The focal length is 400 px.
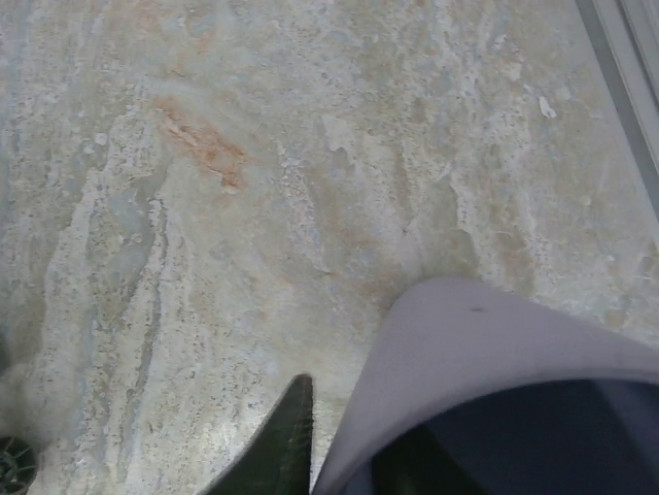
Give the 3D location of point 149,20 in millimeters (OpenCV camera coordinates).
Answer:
(-86, -107, 188)

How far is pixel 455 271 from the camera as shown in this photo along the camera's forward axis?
0.185m

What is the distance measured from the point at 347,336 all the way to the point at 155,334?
0.292ft

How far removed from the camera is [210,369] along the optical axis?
186 mm

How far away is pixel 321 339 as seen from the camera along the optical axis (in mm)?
185

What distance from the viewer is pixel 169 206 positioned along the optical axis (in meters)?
0.187

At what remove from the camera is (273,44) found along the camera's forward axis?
0.187 meters

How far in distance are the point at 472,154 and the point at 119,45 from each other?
0.173 m

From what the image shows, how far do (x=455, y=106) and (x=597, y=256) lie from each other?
0.313 feet

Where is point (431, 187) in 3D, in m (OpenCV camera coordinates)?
(0.045, -0.028, 0.186)

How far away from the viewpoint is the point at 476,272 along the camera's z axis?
18.5 cm

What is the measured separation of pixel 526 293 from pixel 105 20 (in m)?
0.235

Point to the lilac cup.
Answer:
[484,329]

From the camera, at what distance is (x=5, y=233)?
18.8cm

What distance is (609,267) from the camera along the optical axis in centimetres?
18.4
